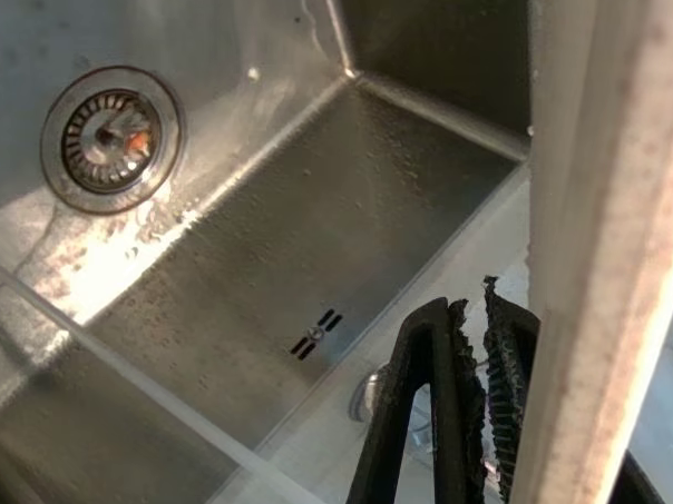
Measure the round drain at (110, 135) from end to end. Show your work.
Actual span ≈ 11.2 cm
Edges: (110, 68), (110, 213)
Span in the image = 213 - 68 = 145 px
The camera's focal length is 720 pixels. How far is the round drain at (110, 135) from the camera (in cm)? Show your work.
Depth = focal length × actual span / span in the image = 720 × 11.2 / 145 = 55.6 cm
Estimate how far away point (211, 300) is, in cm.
60.1
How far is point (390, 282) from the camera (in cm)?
59.5
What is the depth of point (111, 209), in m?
0.57
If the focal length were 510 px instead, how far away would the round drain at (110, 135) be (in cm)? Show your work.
Depth = focal length × actual span / span in the image = 510 × 11.2 / 145 = 39.4 cm
